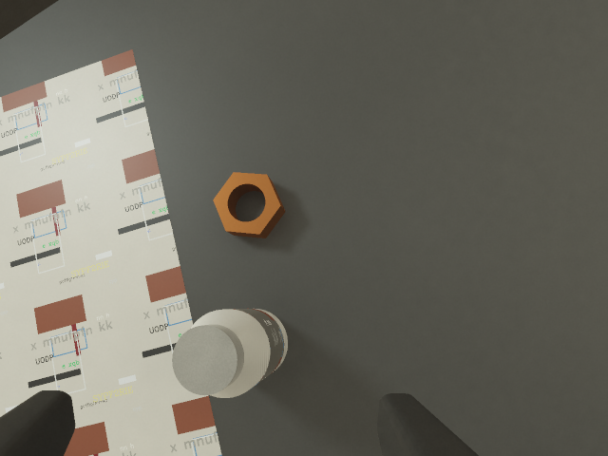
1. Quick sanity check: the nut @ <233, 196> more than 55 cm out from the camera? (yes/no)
no
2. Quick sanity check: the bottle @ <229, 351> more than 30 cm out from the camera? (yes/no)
no
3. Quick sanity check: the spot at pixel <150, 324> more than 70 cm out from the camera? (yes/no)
no
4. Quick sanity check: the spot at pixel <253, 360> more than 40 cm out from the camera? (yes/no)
no
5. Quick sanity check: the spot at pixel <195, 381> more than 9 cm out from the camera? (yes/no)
yes
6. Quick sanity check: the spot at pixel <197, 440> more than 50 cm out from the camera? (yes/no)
no
